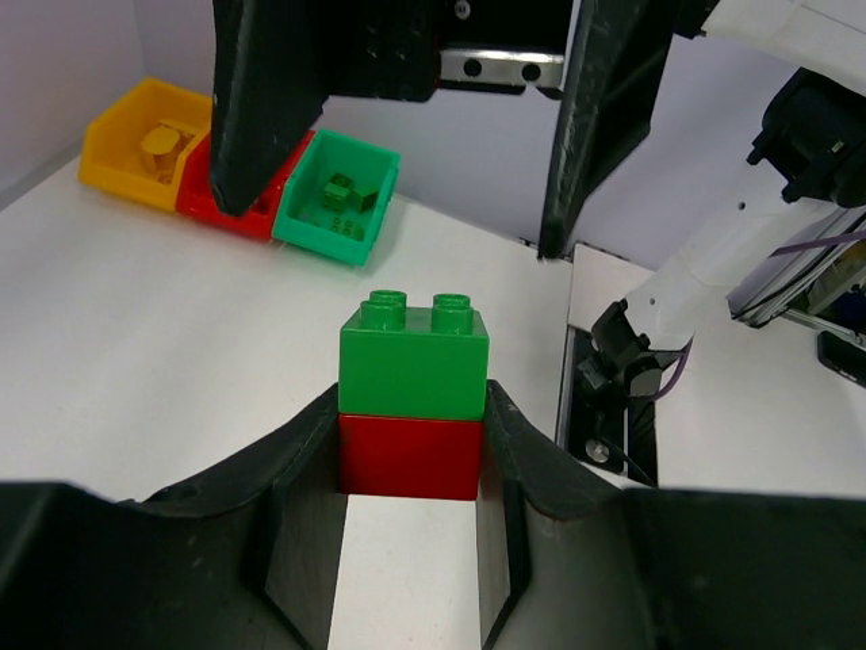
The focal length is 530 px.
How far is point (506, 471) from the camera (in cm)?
8.5
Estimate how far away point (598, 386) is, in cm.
61.0
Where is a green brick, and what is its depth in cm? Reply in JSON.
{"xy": [413, 362], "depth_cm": 10.9}
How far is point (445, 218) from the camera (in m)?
0.806
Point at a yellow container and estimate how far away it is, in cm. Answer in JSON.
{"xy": [140, 142], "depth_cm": 70.6}
